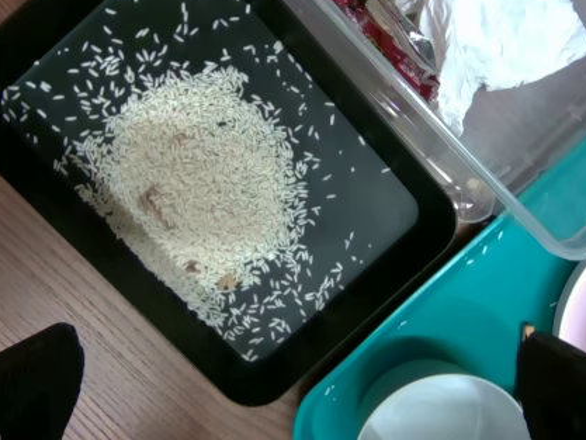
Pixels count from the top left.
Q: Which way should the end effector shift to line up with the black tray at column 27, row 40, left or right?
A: Left.
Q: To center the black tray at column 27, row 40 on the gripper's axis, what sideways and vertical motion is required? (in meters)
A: Left 0.168 meters and up 0.032 meters.
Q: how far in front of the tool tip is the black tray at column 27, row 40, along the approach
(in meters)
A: 0.216 meters.
